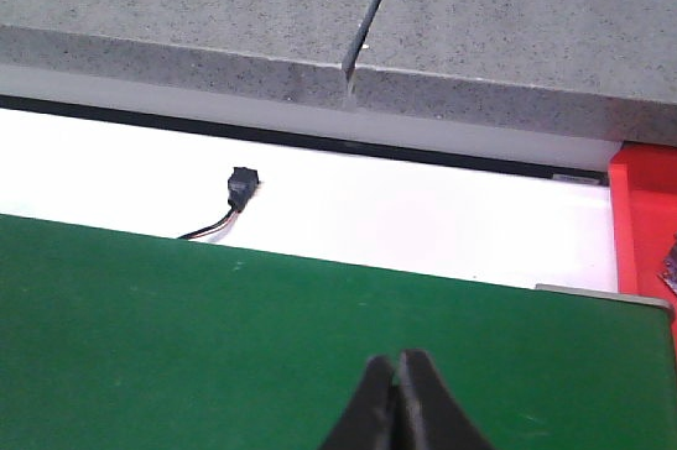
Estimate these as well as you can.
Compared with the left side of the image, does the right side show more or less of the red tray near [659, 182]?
More.
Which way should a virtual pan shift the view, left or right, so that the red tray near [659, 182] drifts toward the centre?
Right.
